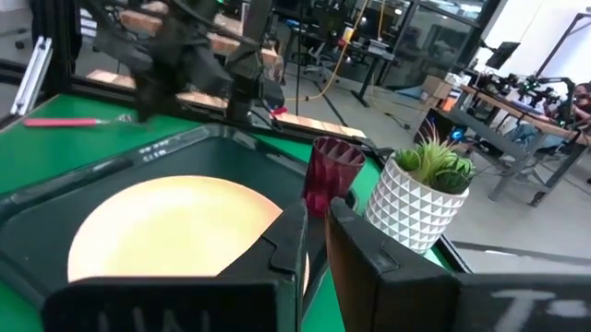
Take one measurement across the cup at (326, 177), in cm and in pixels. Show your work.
Real span ≈ 7.1 cm
Opposite edges: (308, 168), (348, 188)
Span in the image = √((348 − 308)² + (188 − 168)²) = 45 px
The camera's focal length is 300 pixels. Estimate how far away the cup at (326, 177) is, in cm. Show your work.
Distance from the camera = focal length × real span / span in the image = 300 × 7.1 / 45 = 47.3 cm
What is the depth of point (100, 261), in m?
0.303
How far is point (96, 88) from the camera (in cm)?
63.0
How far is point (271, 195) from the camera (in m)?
0.510
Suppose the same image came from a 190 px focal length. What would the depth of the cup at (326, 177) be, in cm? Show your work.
Distance from the camera = focal length × real span / span in the image = 190 × 7.1 / 45 = 30.0 cm
